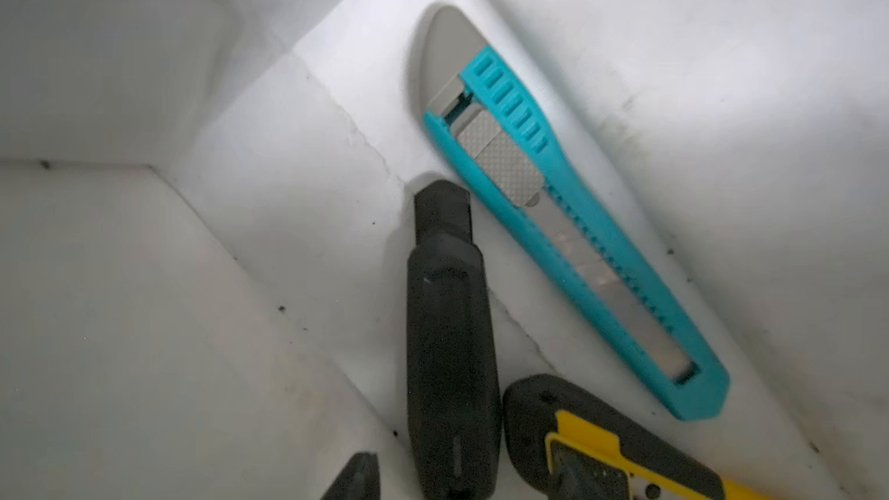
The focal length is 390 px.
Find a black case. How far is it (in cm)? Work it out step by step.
Pixel: (452, 358)
Endpoints: (407, 347), (493, 344)
Size in pixels = sqrt((493 - 407)**2 + (347 - 344)**2) = 86 px
True size ~ 2.8 cm
Depth = focal length * true size / size in pixels = 390 * 2.8 / 86 = 12.7 cm
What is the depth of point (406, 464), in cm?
14.9
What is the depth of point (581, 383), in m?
0.145
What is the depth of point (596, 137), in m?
0.130
